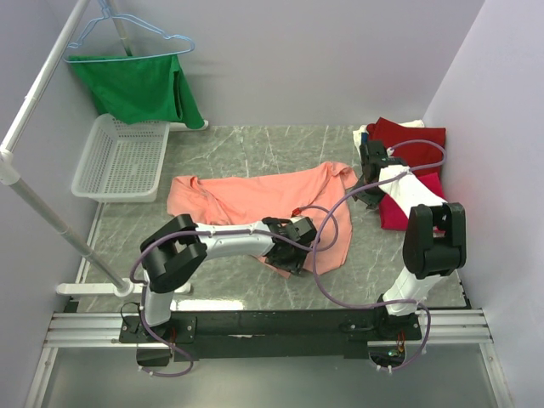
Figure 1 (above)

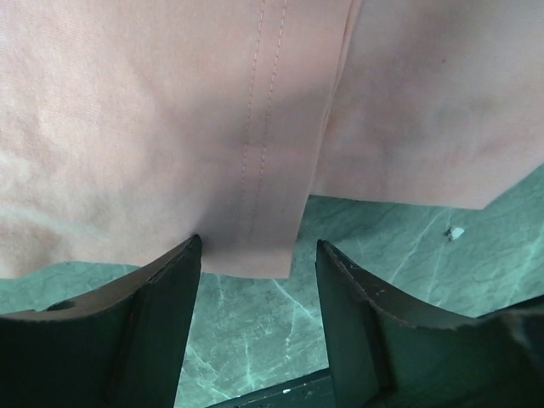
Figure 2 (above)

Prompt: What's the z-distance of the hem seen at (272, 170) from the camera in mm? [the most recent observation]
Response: I'd estimate 134 millimeters.

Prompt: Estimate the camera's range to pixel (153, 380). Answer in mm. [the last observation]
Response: About 92 millimeters from the camera.

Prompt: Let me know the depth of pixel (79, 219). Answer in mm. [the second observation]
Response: It's about 140 millimeters away.

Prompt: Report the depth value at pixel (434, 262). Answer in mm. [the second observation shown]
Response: About 171 millimeters.

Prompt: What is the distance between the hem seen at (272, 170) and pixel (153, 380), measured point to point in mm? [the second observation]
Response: It comes to 83 millimeters.

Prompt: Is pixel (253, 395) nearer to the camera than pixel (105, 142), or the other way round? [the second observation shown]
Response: Pixel (105, 142), by the look of it.

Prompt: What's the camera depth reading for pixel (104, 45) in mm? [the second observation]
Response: Estimated at 106 millimeters.

